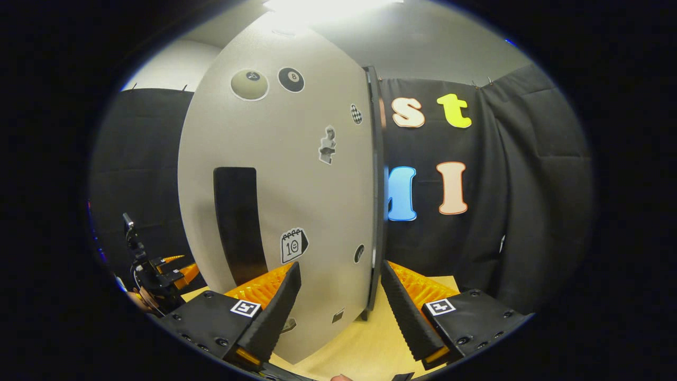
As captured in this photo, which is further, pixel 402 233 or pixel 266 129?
pixel 402 233

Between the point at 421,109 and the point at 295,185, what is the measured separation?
3.061 ft

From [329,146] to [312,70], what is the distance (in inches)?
5.54

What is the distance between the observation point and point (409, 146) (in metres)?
0.772

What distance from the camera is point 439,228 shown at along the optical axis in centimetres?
71.5

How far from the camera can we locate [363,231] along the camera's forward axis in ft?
1.034

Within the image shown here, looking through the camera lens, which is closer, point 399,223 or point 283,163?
point 283,163

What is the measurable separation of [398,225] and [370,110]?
0.625 m

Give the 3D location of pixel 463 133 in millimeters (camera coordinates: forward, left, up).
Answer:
(673, -659, 375)

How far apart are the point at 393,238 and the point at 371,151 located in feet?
1.990

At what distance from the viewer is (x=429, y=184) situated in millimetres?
733

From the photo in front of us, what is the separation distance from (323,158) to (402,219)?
65.1cm

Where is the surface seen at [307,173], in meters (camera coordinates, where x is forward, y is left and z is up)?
(0.195, 0.039, 0.028)

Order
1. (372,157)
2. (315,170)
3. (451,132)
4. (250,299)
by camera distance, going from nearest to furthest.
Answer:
(250,299) < (315,170) < (372,157) < (451,132)

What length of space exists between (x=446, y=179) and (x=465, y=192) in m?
0.125

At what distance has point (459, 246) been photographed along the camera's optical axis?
2.224ft

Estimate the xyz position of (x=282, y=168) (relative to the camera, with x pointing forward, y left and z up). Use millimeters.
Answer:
(167, 60, 32)

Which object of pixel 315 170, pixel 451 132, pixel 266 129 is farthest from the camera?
pixel 451 132

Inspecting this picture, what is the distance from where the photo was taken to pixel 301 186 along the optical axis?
19.1 cm

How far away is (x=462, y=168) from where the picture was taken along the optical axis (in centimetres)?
67.4

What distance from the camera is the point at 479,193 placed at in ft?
2.080

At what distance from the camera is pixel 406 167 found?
0.760m
